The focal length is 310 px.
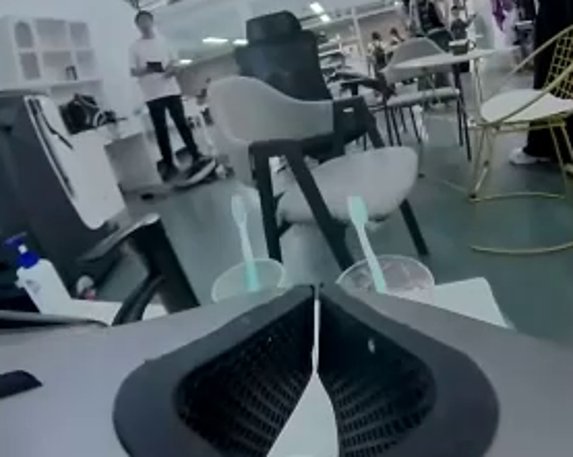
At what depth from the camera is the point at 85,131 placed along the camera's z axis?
87.38 inches

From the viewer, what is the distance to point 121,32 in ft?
10.102

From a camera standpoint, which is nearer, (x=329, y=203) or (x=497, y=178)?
(x=329, y=203)

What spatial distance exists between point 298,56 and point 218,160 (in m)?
1.587

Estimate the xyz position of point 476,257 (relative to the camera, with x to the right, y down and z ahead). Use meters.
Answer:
(0.653, 0.129, 1.002)

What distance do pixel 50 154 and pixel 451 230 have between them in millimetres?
1831

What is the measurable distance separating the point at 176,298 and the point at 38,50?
299.2 cm

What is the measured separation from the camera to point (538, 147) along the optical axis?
1.274 m

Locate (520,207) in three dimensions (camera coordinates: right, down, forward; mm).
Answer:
(969, -37, 1118)

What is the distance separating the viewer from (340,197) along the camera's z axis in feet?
2.360

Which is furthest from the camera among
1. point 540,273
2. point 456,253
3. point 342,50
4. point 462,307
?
point 342,50

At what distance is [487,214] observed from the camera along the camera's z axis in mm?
1175

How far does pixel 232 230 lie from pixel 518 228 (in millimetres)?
1382

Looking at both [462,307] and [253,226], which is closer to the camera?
[462,307]

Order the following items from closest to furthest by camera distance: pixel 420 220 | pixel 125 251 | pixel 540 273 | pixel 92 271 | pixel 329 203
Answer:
pixel 329 203 → pixel 540 273 → pixel 420 220 → pixel 92 271 → pixel 125 251

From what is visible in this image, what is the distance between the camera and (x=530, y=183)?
1229 mm

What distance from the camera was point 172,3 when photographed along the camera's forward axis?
4929 millimetres

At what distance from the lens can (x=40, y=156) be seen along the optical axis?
1241mm

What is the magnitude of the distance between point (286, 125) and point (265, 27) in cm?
98.2

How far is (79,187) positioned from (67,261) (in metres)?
0.407

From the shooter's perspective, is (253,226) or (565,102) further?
(253,226)

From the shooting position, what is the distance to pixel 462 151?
5.775 ft

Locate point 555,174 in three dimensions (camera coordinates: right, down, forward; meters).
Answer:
(1.300, -0.185, 1.201)
